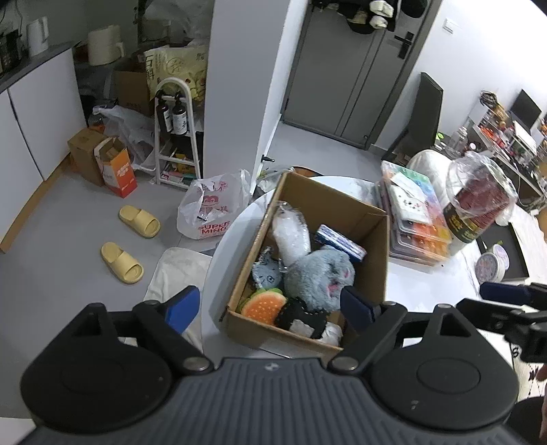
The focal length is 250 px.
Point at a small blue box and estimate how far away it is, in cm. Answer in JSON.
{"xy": [340, 241], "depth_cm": 33.7}
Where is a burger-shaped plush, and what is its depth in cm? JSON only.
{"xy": [263, 305], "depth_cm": 27.6}
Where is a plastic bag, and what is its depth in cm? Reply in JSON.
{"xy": [212, 209], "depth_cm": 105.1}
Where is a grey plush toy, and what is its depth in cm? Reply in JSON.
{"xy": [318, 274], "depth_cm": 28.3}
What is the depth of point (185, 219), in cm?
92.3
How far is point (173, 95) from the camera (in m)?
0.851
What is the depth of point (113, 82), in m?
1.165
